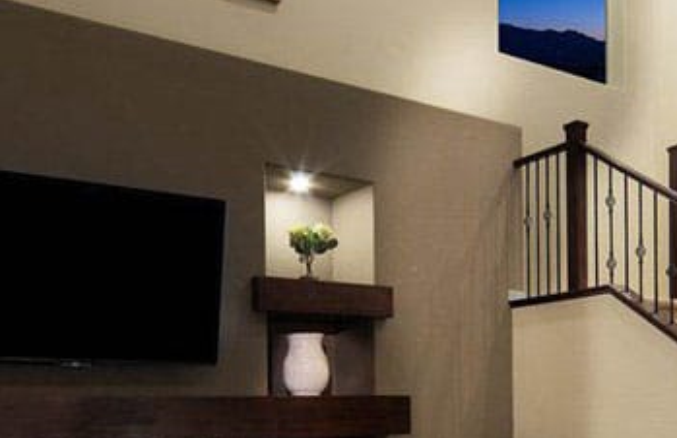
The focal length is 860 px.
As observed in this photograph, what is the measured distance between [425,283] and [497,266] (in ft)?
2.10

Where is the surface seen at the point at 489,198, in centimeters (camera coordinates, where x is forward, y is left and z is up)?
(568, -99, 12)

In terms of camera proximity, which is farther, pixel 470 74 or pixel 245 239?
pixel 470 74

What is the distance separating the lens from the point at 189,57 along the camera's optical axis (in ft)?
14.9

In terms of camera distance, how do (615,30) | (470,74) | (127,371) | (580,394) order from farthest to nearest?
1. (615,30)
2. (470,74)
3. (580,394)
4. (127,371)

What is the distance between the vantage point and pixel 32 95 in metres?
4.07

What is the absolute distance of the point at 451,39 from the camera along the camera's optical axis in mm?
5910

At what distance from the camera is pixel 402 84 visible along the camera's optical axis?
5621 millimetres

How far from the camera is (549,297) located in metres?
5.34

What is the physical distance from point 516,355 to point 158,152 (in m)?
2.68

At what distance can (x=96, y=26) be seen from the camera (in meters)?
4.30

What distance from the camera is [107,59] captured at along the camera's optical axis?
430 centimetres

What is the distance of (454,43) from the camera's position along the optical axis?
19.4ft

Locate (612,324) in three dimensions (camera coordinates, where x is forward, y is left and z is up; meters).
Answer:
(4.91, -1.57, -0.61)

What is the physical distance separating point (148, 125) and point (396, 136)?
5.21 feet

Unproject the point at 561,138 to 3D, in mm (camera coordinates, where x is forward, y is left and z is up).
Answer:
(6533, -1665, 587)

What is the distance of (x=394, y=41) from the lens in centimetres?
563

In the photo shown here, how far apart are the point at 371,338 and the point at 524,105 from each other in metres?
2.28

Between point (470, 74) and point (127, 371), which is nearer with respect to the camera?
point (127, 371)

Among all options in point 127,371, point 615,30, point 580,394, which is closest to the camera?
point 127,371

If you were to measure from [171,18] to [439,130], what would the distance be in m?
1.78

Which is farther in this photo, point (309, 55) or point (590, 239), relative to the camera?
point (590, 239)

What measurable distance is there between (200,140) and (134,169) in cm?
41
